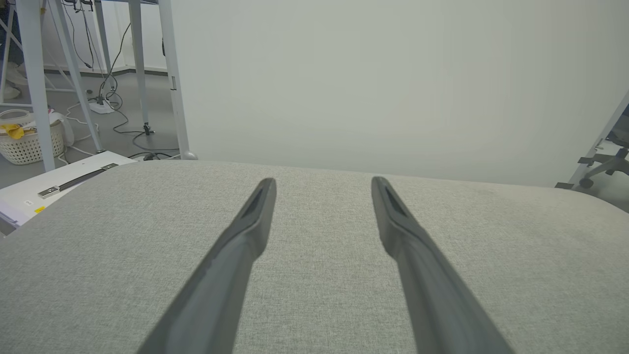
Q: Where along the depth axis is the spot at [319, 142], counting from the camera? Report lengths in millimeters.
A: 628 millimeters
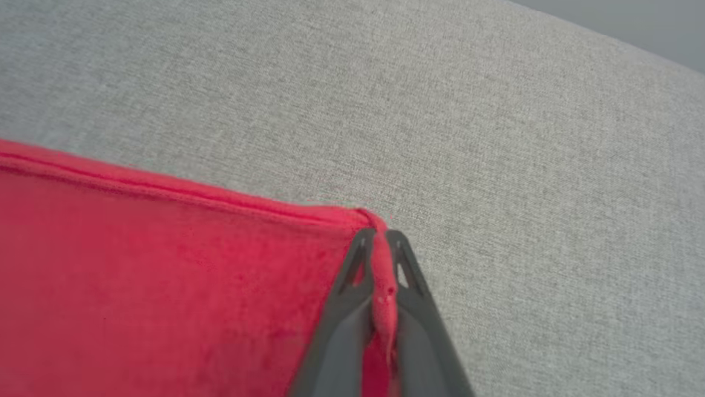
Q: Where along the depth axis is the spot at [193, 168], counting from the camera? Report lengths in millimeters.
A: 142 millimeters
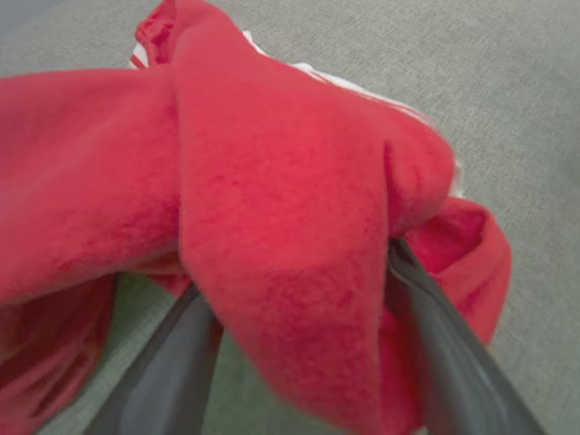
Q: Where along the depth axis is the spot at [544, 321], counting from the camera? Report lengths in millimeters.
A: 123 millimeters
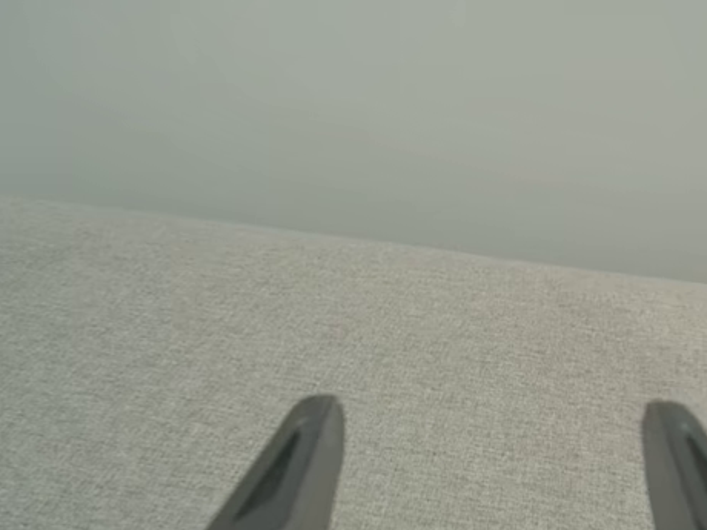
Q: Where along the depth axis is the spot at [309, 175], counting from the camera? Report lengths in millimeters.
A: 664 millimeters
